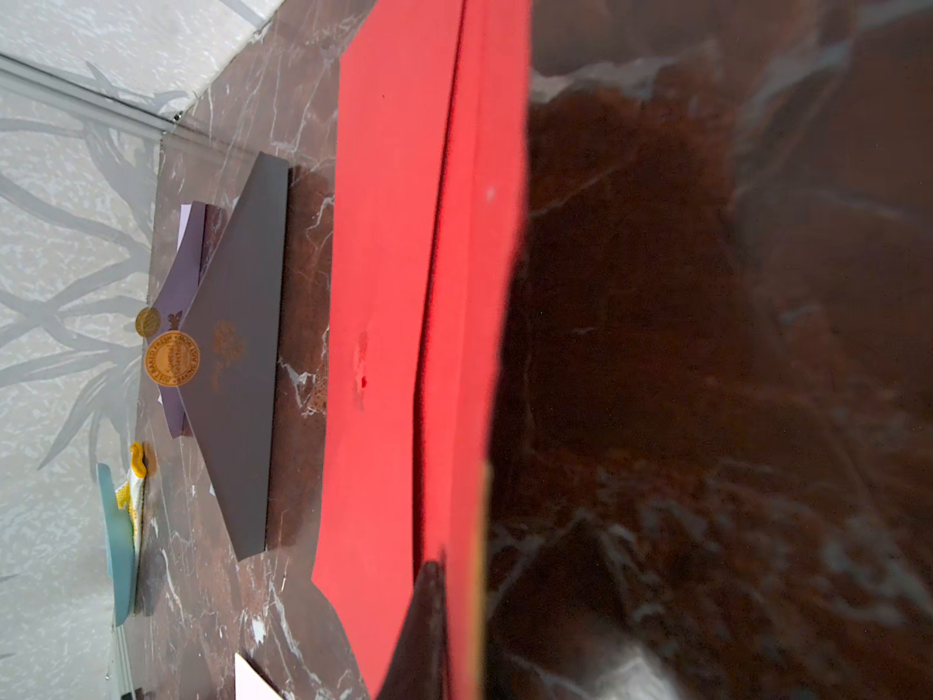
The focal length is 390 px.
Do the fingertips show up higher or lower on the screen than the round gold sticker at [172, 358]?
lower

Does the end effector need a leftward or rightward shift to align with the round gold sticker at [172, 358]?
left

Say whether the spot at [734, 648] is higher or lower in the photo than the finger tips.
lower

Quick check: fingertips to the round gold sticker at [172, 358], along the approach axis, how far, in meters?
0.103m

